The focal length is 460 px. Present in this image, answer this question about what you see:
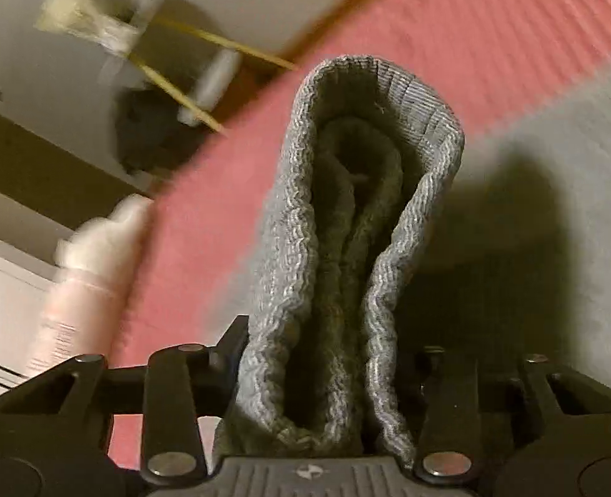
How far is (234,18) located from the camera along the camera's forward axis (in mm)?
1876

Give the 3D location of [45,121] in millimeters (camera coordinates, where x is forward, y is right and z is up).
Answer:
(2485, -1616, 757)

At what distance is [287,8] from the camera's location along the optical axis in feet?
5.95

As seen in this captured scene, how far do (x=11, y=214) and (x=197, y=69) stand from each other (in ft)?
6.33

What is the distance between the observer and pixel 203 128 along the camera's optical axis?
2008mm

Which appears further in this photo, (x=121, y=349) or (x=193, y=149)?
(x=193, y=149)

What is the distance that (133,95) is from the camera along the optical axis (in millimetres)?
2063

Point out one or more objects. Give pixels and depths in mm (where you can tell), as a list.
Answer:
- spray bottle (97, 257): 719 mm
- pants (355, 244)

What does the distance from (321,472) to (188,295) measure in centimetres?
52.0

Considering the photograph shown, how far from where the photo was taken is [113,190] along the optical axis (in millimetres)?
2946

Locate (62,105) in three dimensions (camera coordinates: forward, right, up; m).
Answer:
(2.370, -1.430, 0.809)

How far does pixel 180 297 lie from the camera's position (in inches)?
22.74

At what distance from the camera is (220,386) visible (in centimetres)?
9.7

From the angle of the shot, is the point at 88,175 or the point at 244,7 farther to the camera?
the point at 88,175

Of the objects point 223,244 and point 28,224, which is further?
point 28,224

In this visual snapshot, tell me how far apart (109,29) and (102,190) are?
148.4cm

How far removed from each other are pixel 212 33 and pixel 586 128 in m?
2.08

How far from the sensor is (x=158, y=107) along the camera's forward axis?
2.02m
